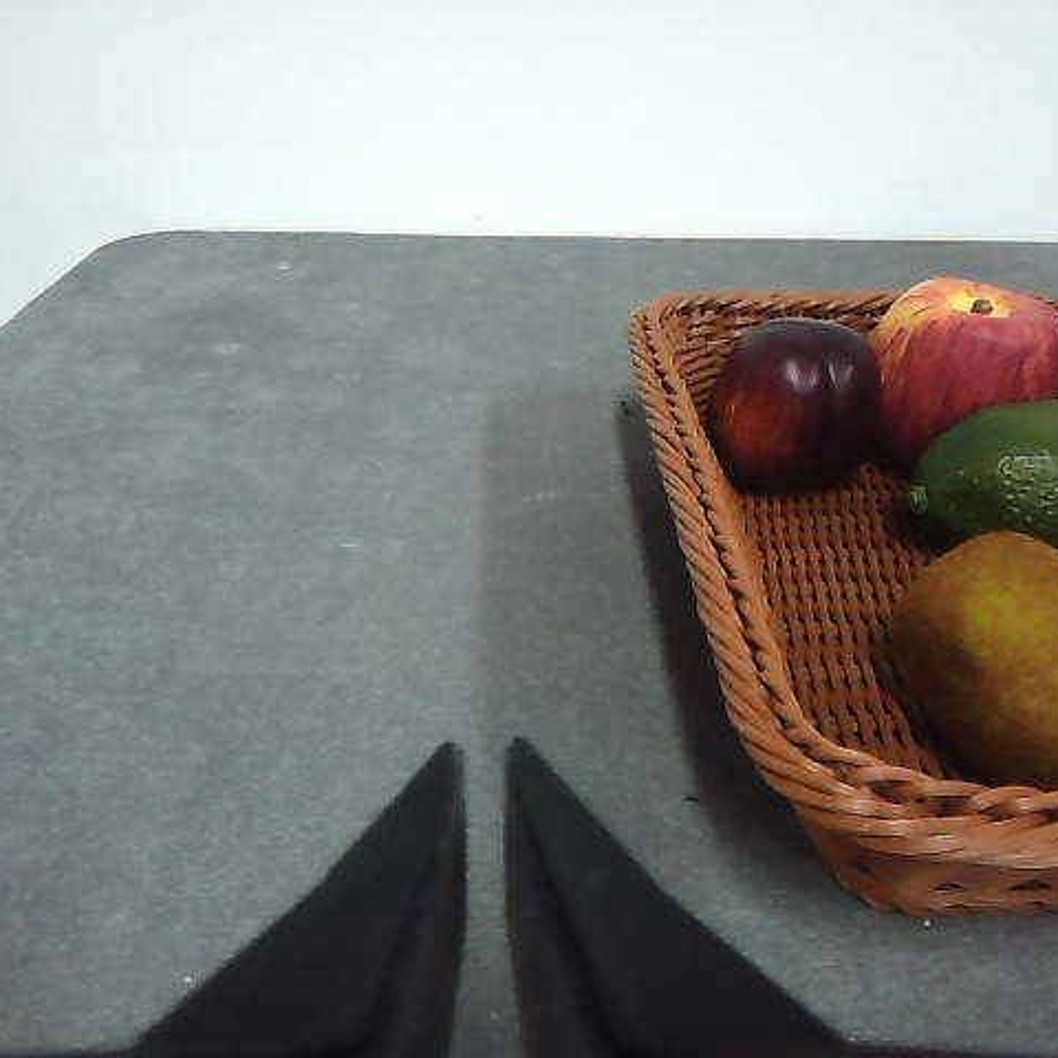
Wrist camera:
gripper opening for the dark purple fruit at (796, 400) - 2.4 in
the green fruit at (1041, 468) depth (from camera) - 12.6 in
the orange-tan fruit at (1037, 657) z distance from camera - 9.7 in
